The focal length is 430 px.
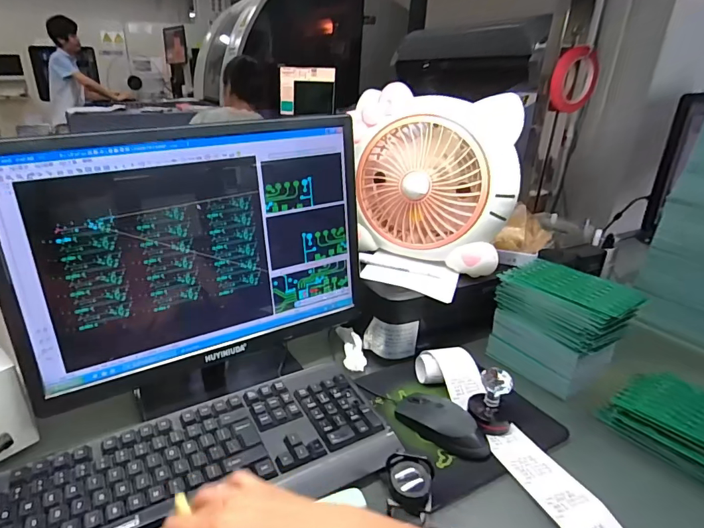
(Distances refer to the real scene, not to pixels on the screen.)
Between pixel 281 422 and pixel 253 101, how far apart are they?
169.2cm

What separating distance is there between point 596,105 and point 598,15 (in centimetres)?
28.3

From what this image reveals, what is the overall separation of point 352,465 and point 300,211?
1.020 ft

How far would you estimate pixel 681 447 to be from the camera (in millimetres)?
519

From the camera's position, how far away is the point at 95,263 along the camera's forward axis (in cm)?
43.6

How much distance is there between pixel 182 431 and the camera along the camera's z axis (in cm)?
45.8

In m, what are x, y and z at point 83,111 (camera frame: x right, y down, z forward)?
(-1.564, -0.887, 2.329)

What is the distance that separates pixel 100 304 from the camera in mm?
446

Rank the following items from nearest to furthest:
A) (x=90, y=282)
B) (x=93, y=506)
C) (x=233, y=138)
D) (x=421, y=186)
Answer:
1. (x=93, y=506)
2. (x=90, y=282)
3. (x=233, y=138)
4. (x=421, y=186)

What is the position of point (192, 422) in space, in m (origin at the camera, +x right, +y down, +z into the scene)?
(-0.184, 0.183, 0.473)

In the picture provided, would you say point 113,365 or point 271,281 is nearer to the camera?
point 113,365

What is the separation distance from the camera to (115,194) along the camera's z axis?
0.93m

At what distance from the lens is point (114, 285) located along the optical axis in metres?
0.45

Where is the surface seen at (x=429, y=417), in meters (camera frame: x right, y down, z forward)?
(0.091, 0.186, 0.532)

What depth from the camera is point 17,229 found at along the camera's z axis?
1.271 feet

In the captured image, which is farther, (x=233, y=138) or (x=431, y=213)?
(x=431, y=213)

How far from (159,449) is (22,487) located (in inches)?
5.08

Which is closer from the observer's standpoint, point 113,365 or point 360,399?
point 113,365

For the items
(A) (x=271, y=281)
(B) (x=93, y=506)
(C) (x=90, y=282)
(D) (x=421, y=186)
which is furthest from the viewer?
(D) (x=421, y=186)

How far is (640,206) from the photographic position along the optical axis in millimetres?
1105

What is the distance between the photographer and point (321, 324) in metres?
0.65

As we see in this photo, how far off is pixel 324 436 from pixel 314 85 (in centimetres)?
232.7

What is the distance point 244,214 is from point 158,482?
12.14 inches
